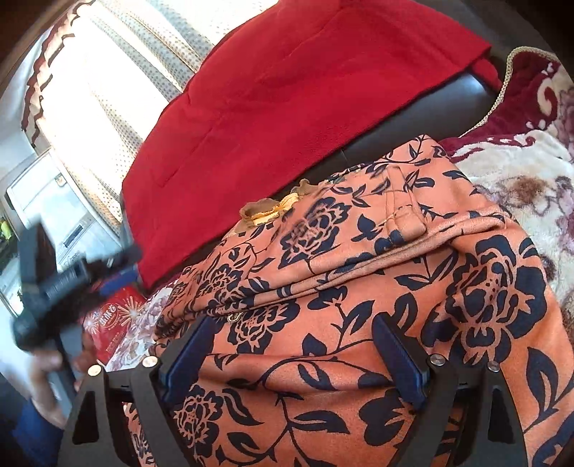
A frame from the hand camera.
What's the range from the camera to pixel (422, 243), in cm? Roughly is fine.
roughly 12 cm
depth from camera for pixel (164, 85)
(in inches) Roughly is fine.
roughly 24 in
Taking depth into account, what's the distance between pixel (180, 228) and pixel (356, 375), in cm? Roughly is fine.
roughly 56 cm
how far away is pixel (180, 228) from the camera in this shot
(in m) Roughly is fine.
roughly 0.54 m
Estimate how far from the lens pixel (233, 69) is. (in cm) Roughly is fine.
roughly 36 cm
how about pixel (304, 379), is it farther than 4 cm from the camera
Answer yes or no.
yes
